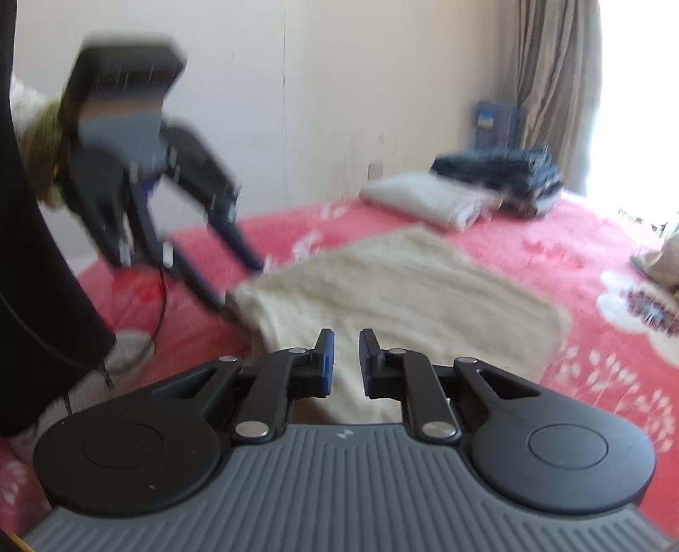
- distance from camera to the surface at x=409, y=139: 1516 mm
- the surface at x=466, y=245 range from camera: 451 mm
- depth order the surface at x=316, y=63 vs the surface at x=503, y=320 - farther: the surface at x=316, y=63
